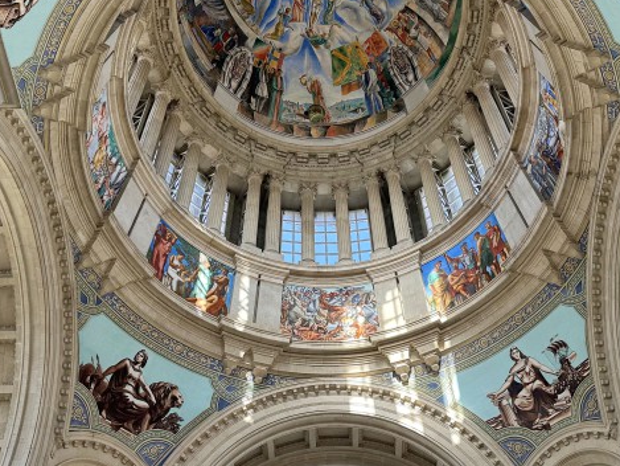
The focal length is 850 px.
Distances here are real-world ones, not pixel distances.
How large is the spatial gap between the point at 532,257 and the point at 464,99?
22.3 feet

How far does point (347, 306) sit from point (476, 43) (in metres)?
8.05

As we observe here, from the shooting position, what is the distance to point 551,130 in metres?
17.9

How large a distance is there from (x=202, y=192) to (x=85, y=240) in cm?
645

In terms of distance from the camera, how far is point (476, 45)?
22915 millimetres

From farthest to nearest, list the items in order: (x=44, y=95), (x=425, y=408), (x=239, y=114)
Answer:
(x=239, y=114)
(x=425, y=408)
(x=44, y=95)

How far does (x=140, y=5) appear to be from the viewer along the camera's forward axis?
18260 millimetres

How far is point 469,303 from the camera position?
744 inches

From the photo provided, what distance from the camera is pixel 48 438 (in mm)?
15535

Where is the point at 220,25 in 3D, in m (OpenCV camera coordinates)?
(-2.70, -6.20, 25.60)

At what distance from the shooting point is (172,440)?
17678 mm

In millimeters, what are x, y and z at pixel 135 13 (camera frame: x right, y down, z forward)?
(-3683, -4615, 18037)

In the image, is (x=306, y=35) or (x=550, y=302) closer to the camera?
(x=550, y=302)

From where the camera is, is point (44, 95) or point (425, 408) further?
point (425, 408)

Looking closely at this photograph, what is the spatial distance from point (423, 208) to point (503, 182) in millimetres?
3920

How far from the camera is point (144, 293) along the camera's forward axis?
1835 centimetres

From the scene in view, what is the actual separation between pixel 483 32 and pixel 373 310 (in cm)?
798

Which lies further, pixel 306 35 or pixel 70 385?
pixel 306 35

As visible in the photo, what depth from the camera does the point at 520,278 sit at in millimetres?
18271

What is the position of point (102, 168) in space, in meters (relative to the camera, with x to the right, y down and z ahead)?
(-4.39, -1.35, 18.01)

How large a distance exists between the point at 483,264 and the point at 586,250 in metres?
3.06

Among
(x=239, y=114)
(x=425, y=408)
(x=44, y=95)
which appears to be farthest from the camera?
(x=239, y=114)

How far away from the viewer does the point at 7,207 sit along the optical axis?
15.5 meters
